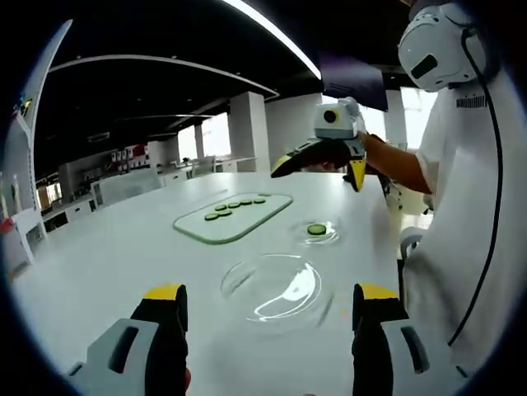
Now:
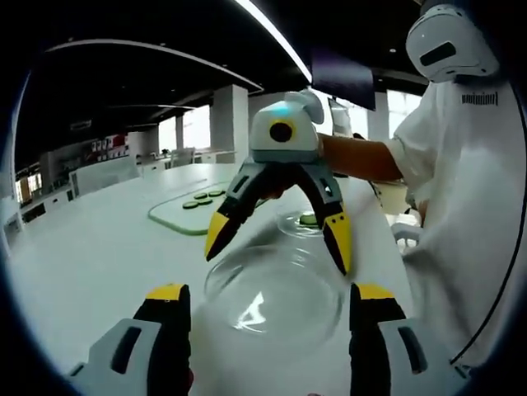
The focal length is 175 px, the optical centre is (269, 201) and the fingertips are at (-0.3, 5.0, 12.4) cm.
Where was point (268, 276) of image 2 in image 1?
[276, 281]
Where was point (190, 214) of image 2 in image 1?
[212, 225]
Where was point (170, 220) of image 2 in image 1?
[193, 231]
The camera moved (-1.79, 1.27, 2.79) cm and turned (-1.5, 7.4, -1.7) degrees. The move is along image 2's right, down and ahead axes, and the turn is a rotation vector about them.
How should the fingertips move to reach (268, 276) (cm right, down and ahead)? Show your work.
Match in image 1: (276, 281)
Lens distortion: small
Corrected for the turn = (276, 281) rotated by (1.5, -7.4, 1.7) degrees = (251, 276)
Disparity in x = 251 - 268 = -17 px
Pixels from centre = 251 - 269 = -18 px
Depth = (focal length · move right - pixels from centre · move ahead) / disparity = (175 · (-1.79) - (-18) · 2.79) / (-17) = (-313.25 - (-50.22)) / (-17) = -263.03 / (-17) = 15.5 cm
Right of the camera ≈ 0.0 cm
Down from the camera ≈ 7.1 cm
Offset = (right, down, depth) - fingertips = (0.0, 7.1, 15.5) - (-0.3, 5.0, 12.4) = (0.3, 2.1, 3.1) cm
Between the fingers? no
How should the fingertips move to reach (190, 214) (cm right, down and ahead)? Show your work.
Match in image 1: (212, 225)
Lens distortion: small
Corrected for the turn = (212, 225) rotated by (1.5, -7.4, 1.7) degrees = (185, 219)
Disparity in x = 185 - 190 = -5 px, too small to triangulate
Depth ≈ 28.9 cm
Right of the camera ≈ -14.0 cm
Down from the camera ≈ 2.4 cm
Offset = (right, down, depth) - fingertips = (-14.0, 2.4, 28.9) - (-0.3, 5.0, 12.4) = (-13.7, -2.6, 16.5) cm
Between the fingers? no
